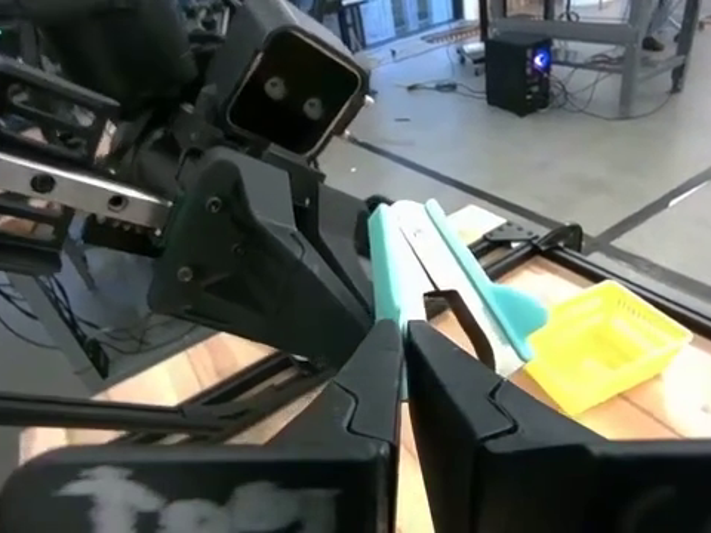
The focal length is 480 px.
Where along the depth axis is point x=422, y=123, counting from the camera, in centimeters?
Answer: 367.8 cm
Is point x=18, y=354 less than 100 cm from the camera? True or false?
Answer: false
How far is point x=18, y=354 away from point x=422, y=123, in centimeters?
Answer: 293.3 cm
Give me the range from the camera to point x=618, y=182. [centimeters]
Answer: 245.1 cm
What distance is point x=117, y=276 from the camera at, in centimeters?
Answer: 226.8 cm
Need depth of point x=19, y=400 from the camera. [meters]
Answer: 0.416 m
